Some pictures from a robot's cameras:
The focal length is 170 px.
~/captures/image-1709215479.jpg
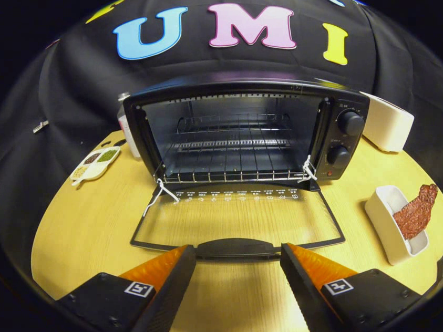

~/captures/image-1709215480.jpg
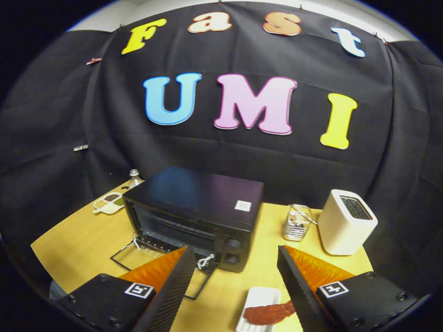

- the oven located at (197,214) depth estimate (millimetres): 325
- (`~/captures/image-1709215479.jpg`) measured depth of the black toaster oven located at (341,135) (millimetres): 196
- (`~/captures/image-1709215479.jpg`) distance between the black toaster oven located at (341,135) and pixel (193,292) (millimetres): 311
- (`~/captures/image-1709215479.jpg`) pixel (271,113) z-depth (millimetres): 393
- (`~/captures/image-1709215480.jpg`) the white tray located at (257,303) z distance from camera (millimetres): 227
